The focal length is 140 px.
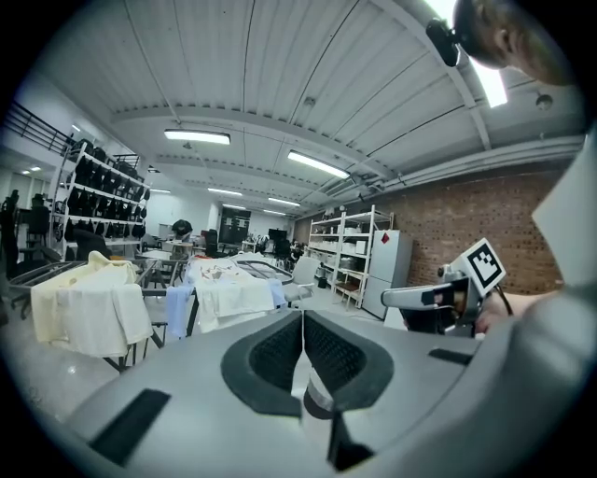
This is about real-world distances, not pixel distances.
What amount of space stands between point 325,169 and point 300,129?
84.7 cm

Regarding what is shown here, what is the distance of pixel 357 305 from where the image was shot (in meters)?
2.54

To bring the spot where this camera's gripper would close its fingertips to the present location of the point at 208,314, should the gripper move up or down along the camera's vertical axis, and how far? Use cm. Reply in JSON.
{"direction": "down", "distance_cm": 19.3}

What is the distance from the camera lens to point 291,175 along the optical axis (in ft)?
12.35

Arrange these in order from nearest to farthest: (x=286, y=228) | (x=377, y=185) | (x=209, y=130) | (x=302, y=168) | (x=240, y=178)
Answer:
(x=209, y=130)
(x=377, y=185)
(x=302, y=168)
(x=240, y=178)
(x=286, y=228)

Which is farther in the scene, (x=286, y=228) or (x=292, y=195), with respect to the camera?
(x=286, y=228)

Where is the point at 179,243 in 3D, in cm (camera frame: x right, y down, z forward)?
(-264.3, 5.9, 249.7)

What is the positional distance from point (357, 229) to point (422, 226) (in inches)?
53.03

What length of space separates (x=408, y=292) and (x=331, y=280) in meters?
3.64

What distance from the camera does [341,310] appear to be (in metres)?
2.38

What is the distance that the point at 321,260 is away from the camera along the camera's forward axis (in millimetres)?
4266

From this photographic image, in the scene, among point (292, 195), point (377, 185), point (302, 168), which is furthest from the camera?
point (292, 195)

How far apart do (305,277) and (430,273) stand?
2.14 m

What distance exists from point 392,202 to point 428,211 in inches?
36.09

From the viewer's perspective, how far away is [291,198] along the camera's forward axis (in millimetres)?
4979

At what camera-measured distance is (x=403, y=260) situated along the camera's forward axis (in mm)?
2104

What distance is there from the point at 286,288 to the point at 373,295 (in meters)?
1.59

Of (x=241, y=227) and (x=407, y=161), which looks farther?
(x=241, y=227)

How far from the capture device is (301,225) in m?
6.08

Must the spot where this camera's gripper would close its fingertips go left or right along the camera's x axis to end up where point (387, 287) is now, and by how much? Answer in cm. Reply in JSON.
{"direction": "right", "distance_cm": 143.0}

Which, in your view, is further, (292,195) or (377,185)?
(292,195)

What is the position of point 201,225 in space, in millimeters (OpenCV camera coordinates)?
(-3644, -554, 4528)

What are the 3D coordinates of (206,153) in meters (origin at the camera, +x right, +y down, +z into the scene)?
(-2.346, -2.167, 2.773)

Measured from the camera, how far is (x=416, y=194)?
7.325ft

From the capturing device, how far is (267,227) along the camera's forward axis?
5.54 m

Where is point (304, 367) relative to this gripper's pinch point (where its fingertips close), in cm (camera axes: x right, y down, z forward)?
(2.7, 117.6, 97.3)

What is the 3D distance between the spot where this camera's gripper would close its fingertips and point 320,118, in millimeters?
2430
